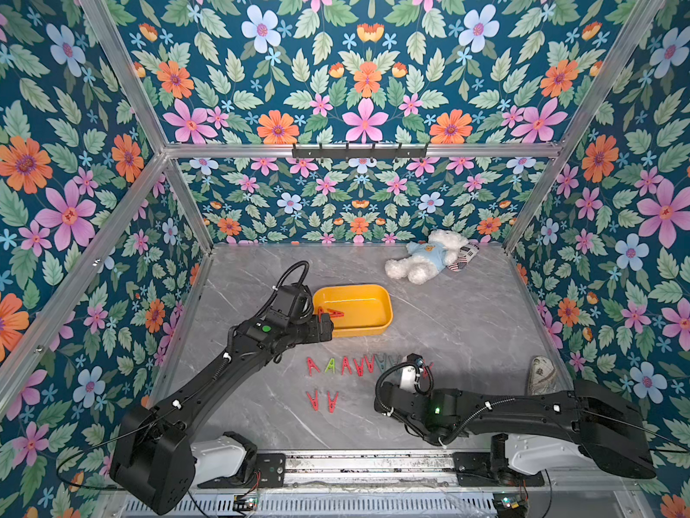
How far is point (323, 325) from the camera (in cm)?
75.2
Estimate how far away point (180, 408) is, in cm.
43.6
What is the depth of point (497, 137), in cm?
93.3
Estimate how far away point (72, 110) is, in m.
0.660
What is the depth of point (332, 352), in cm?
95.2
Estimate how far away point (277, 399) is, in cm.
86.8
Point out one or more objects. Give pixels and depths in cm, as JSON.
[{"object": "red clothespin row", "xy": [311, 364], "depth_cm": 91.9}, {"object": "patterned pouch near bear", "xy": [466, 252], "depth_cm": 115.9}, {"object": "white teddy bear blue shirt", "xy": [425, 259], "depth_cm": 108.0}, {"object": "black hook rail", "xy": [321, 152], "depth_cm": 93.8}]
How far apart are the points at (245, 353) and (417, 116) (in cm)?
77.1
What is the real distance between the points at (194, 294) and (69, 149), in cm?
58.9
